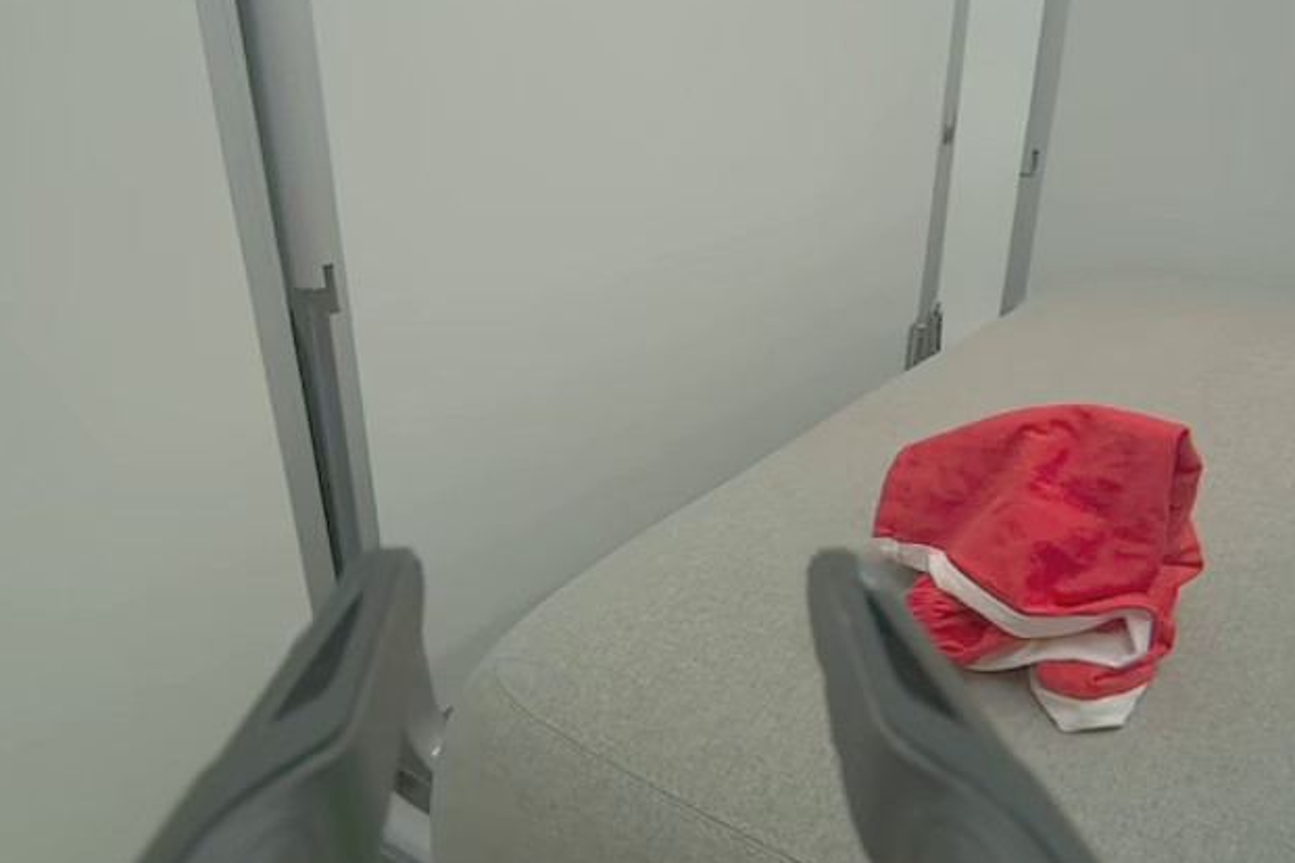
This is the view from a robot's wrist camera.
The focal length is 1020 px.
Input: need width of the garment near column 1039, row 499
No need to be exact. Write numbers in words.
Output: Fourteen centimetres.
